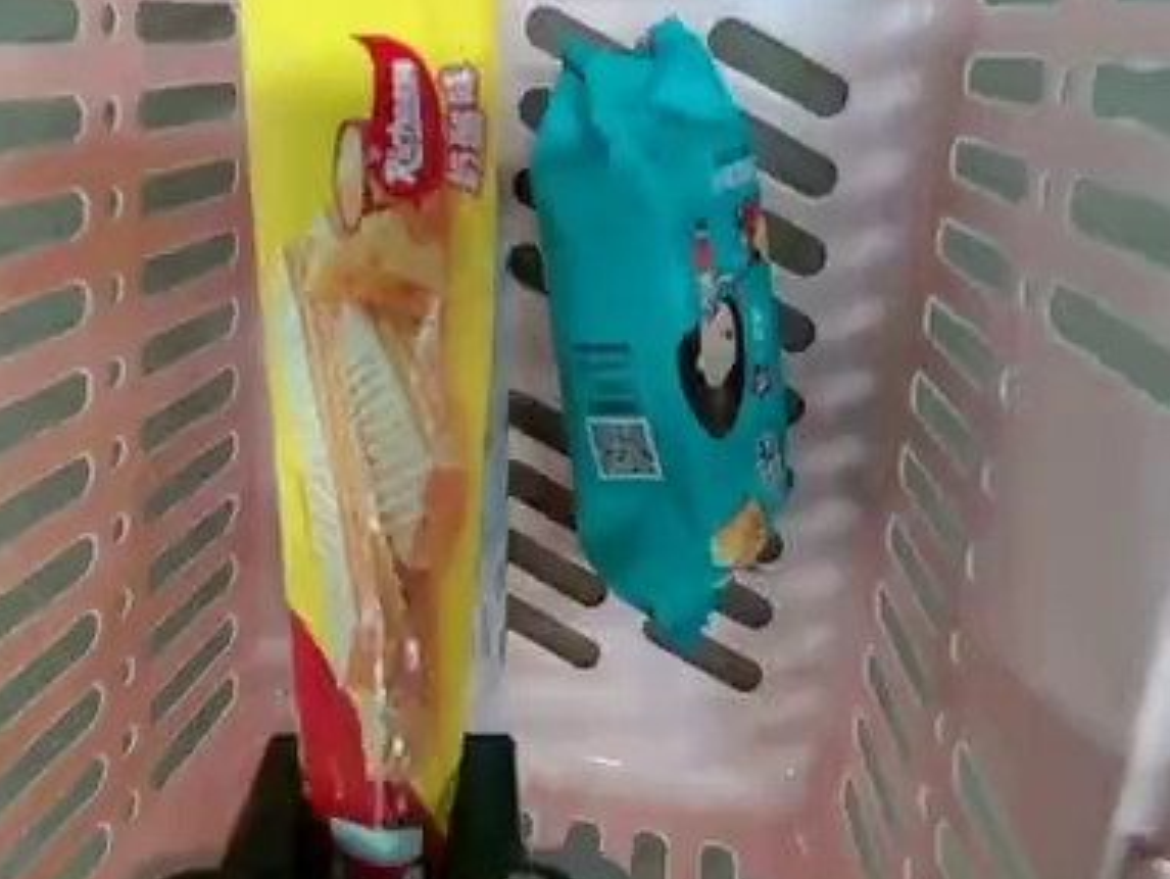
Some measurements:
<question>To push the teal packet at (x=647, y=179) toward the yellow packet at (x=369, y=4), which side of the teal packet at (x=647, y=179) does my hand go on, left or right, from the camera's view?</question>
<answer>right</answer>
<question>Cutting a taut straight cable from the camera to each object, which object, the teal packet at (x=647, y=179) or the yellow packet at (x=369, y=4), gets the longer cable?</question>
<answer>the teal packet</answer>
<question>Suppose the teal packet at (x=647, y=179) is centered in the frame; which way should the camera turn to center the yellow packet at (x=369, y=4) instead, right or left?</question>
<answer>left</answer>
